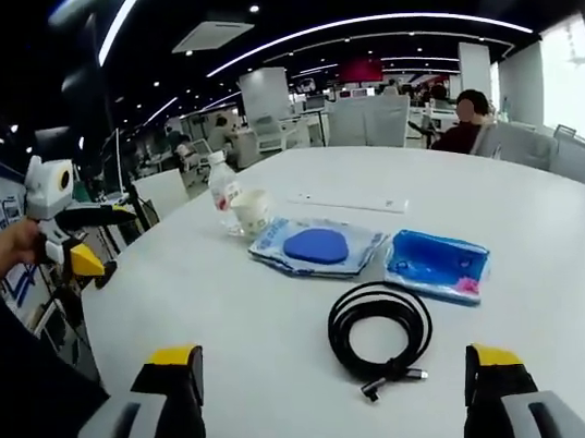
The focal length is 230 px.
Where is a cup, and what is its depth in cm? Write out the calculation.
Pixel: (250, 206)
Endpoints: (238, 219), (270, 202)
Apparent size = √((270 - 238)² + (219 - 202)²) = 36 px
Real size ≈ 6.8 cm
Distance = focal length × real size / apparent size = 230 × 6.8 / 36 = 43.4 cm
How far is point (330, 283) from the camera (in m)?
0.324
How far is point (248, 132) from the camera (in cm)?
357.5
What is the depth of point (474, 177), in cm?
59.7
